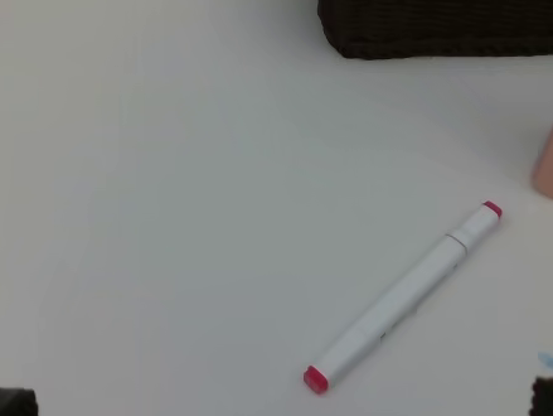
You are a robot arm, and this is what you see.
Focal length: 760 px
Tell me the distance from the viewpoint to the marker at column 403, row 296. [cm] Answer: 38.4
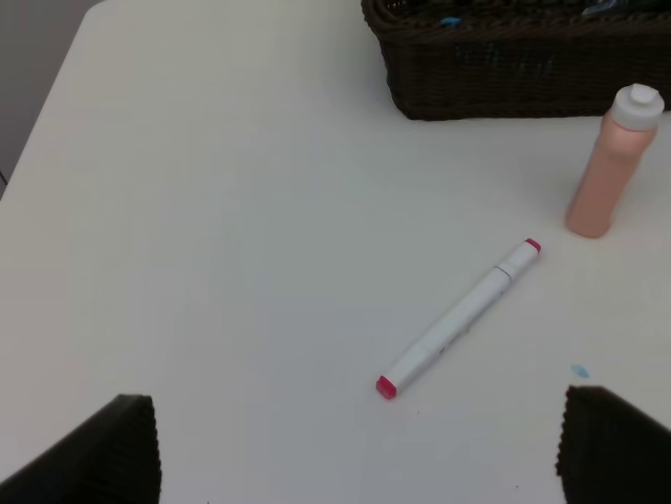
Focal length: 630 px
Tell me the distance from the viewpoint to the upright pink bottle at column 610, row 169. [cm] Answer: 42.0
